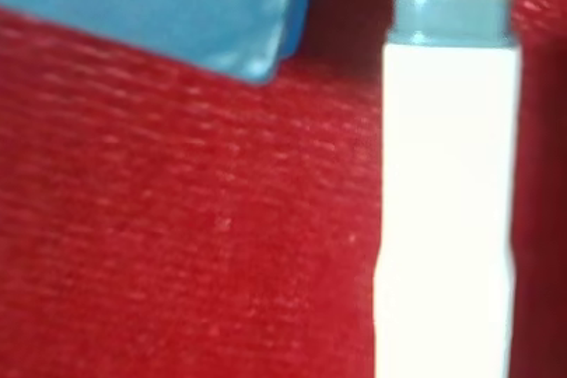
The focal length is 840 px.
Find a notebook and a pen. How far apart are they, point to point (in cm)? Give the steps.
Notebook: at (163, 13), depth ≈ 10.1 cm
Pen: at (444, 284), depth ≈ 9.4 cm
Gap in the image plane ≈ 4.6 cm
Depth gap = 10.1 − 9.4 = 0.7 cm
Straight-line distance = √(gap in the image plane² + depth gap²) = √(4.6² + 0.7²) = 4.7 cm
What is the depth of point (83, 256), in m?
0.140
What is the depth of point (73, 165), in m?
0.134
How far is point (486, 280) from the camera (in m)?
0.093
